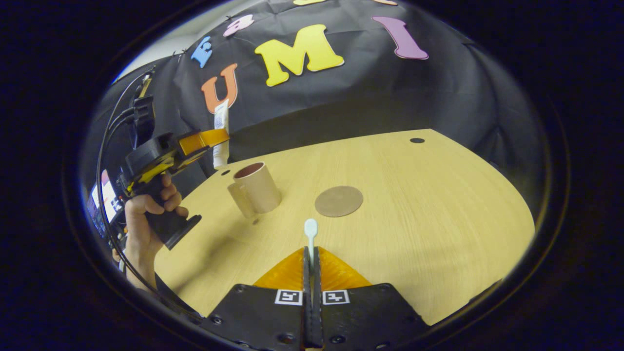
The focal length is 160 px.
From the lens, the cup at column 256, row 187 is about 291 millimetres away.
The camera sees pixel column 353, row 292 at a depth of 62 millimetres.
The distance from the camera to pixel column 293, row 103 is 599 millimetres.
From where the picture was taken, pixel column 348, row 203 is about 285 millimetres away.
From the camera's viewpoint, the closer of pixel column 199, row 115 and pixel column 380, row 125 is pixel column 380, row 125.
